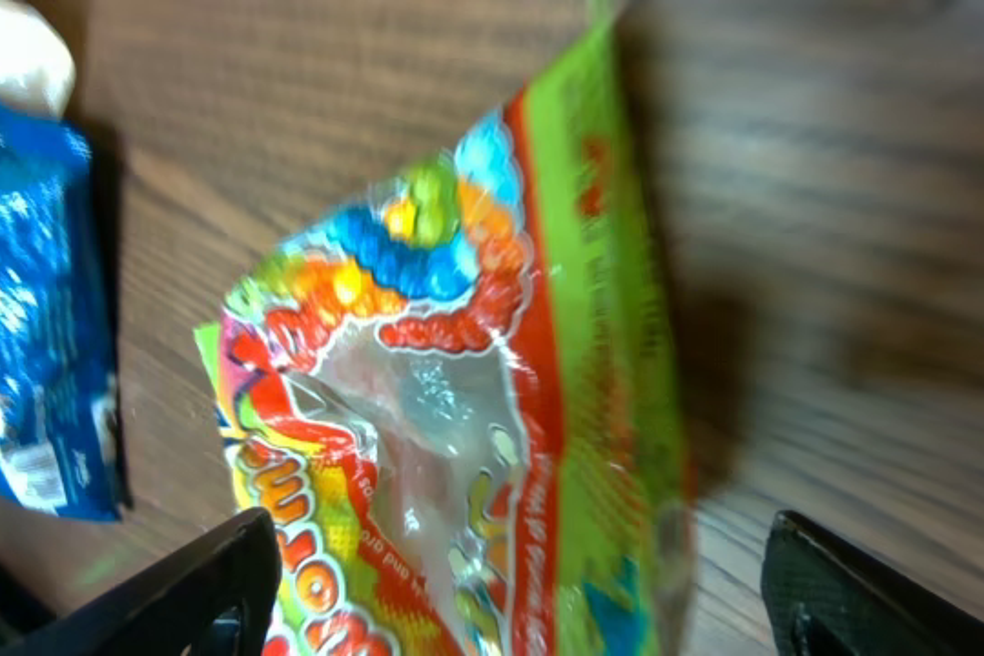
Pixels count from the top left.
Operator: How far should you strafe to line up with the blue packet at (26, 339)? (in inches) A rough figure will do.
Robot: left: 7
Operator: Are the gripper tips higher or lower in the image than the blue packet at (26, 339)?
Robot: lower
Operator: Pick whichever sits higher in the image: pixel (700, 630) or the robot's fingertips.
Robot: the robot's fingertips
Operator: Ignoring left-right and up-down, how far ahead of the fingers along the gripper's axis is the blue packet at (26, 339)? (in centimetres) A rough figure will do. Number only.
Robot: 11
